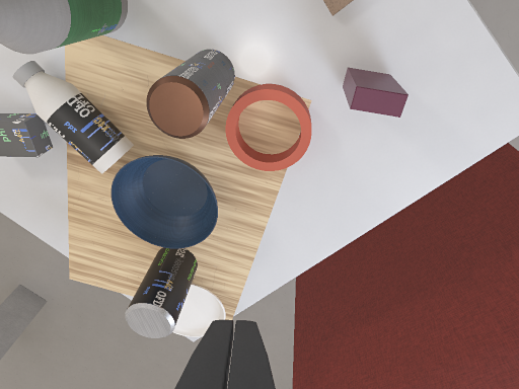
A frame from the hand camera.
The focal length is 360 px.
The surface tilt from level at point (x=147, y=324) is 0°.
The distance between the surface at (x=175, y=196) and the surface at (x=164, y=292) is 5.1 inches.
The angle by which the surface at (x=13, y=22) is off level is 60°.
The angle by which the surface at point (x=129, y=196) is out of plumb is 30°.
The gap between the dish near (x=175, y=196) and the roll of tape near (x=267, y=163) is 1.8 inches.
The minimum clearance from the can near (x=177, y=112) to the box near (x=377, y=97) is 4.7 inches.
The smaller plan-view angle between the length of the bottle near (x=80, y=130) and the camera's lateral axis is 51°.
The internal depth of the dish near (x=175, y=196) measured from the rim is 1.7 inches.
